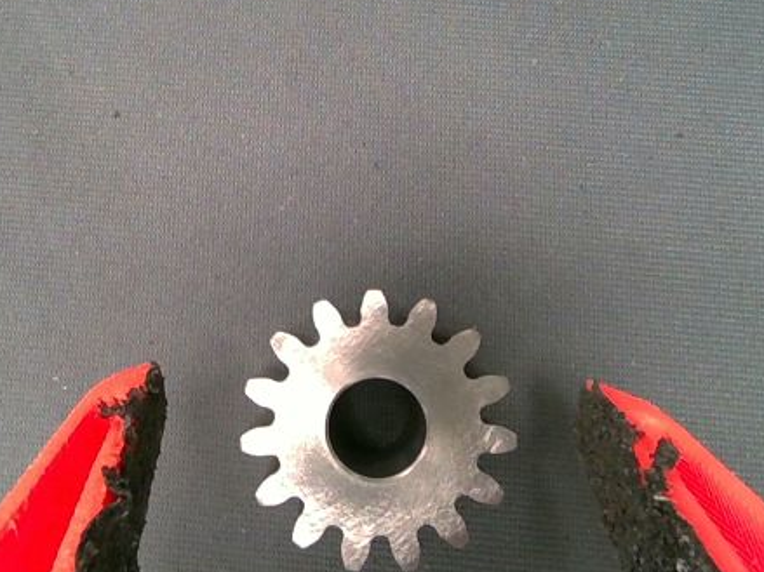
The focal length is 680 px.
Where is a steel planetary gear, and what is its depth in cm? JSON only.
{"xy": [364, 506], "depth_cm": 11.2}
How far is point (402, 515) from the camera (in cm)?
11.1
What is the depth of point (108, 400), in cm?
8.4
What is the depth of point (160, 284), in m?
0.13
